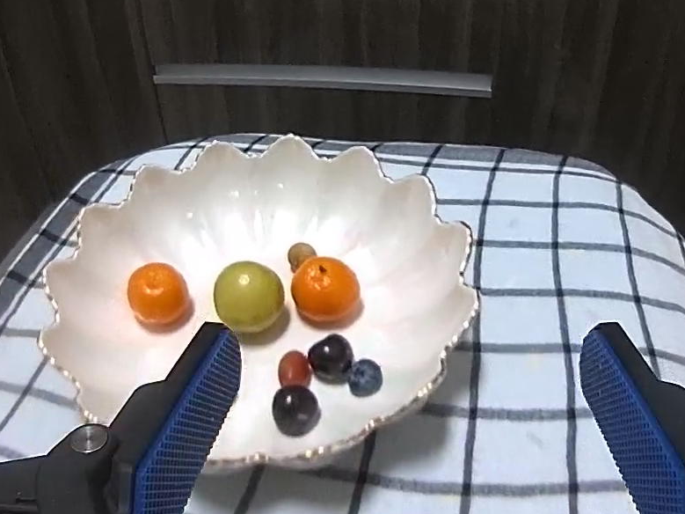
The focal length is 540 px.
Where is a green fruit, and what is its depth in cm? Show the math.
Location: (249, 293)
Opposite edges: (248, 260), (248, 334)
Size in pixels = 334 - 260 = 74 px
Real size ≈ 4.7 cm
Depth = focal length · real size / size in pixels = 540 · 4.7 / 74 = 34.3 cm
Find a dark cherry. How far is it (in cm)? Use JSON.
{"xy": [293, 408], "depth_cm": 27.8}
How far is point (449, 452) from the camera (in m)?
0.283
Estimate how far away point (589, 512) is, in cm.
24.2
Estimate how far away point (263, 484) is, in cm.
26.1
